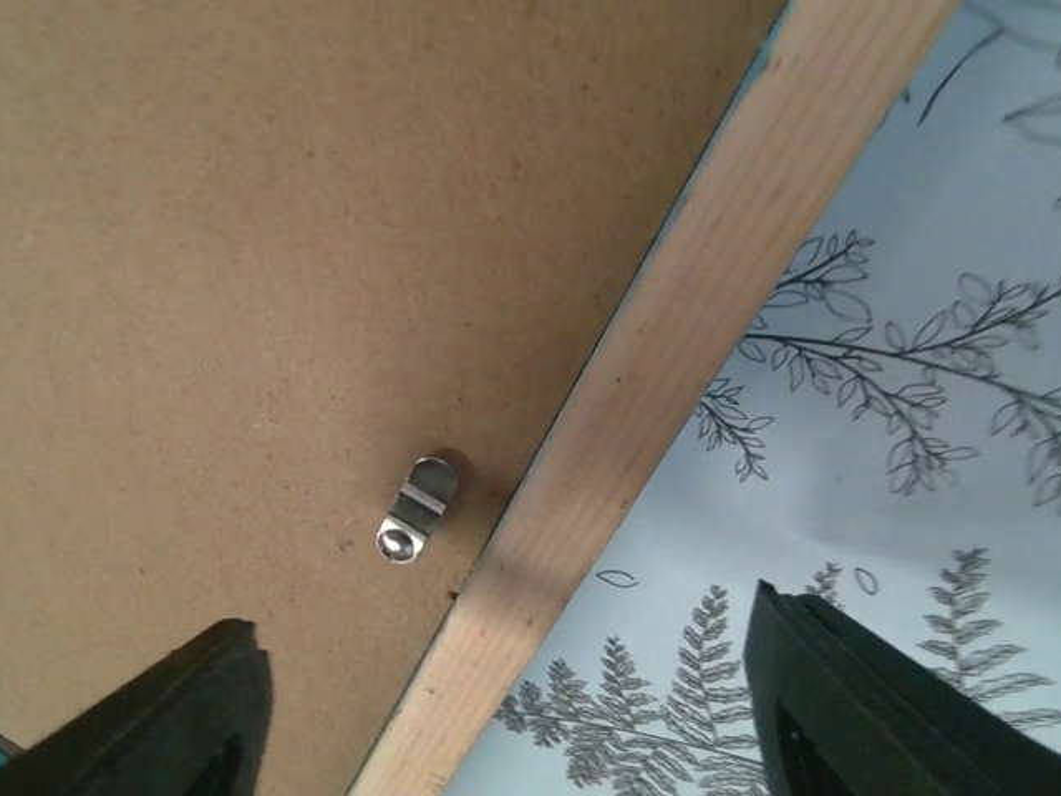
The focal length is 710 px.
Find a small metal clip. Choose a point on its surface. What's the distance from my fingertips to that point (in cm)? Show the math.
Where the fingertips would meet: at (504, 657), depth ≈ 9.5 cm
Small metal clip: at (431, 485), depth ≈ 11.2 cm
Forward = object depth - fingertip depth = 11.2 - 9.5 = 1.7 cm
Right of the fingertips ≈ -1.1 cm
Down from the fingertips ≈ -2.1 cm
Distance = sqrt(forward^2 + right^2 + down^2) = sqrt(1.7^2 + (-1.1)^2 + (-2.1)^2) = 2.9 cm
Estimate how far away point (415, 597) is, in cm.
12.6
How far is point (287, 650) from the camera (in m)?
0.138
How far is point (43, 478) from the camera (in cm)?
14.1
